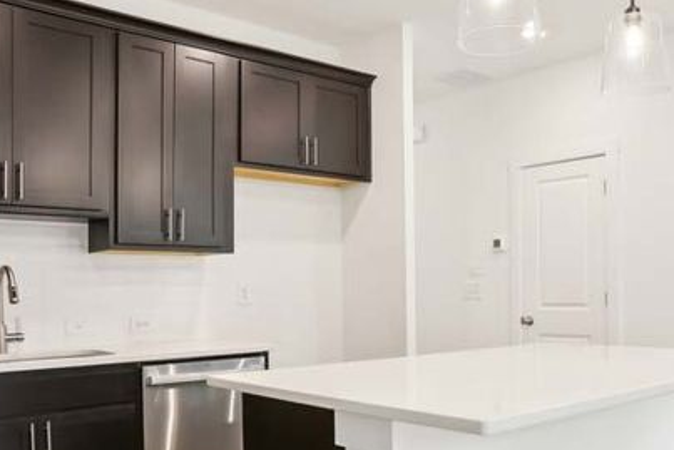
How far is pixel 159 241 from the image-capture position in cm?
376

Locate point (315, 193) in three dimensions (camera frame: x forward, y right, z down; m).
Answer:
(4.70, -0.11, -0.18)

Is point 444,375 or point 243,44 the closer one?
point 444,375

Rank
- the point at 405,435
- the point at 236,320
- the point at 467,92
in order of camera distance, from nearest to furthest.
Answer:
1. the point at 405,435
2. the point at 236,320
3. the point at 467,92

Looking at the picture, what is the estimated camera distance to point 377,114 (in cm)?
456

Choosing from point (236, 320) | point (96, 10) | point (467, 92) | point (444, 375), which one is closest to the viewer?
point (444, 375)

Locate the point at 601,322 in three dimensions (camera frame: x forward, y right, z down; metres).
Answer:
(4.53, 1.68, 0.61)

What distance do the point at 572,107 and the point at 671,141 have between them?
2.51 feet

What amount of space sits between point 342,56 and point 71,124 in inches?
73.1

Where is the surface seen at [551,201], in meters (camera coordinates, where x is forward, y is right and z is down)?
(4.90, 1.44, -0.15)

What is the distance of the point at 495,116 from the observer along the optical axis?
5372 mm

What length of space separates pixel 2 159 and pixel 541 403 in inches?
105

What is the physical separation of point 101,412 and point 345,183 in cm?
203

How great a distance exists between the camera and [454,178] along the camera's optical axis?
5686 mm

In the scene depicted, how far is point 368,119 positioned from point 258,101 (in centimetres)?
74

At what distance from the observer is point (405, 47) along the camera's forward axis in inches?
174

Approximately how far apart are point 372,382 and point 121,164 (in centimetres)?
213

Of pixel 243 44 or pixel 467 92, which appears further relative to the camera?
pixel 467 92

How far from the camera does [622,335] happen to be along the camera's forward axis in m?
4.40

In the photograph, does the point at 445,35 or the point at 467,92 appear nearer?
the point at 445,35

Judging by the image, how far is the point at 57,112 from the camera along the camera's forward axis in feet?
11.6

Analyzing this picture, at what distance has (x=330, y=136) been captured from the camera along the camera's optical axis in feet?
14.5

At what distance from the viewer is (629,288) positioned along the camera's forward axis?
438 cm
